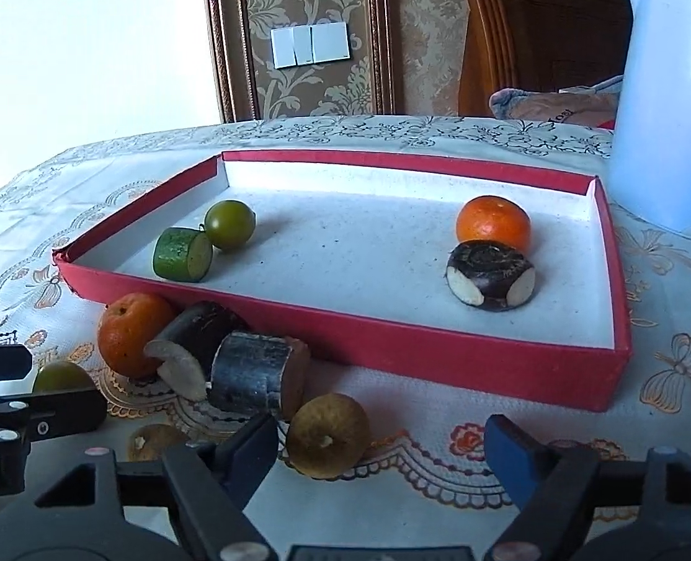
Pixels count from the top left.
> Distance of the point at <169, 472> from the lens?
1: 4 centimeters
2: 1 centimeter
3: 3 centimeters
4: 8 centimeters
4
> How far is the point at <182, 54> from where the picture was taken?
1: 134 centimeters
2: 54 centimeters
3: 209 centimeters
4: 85 centimeters
4
> What's the camera depth reading for the point at <574, 25>?
1: 247 centimeters
2: 113 centimeters
2
> From where this photo was taken, how far away is the point at <561, 4>?
1: 157 centimeters
2: 109 centimeters
2
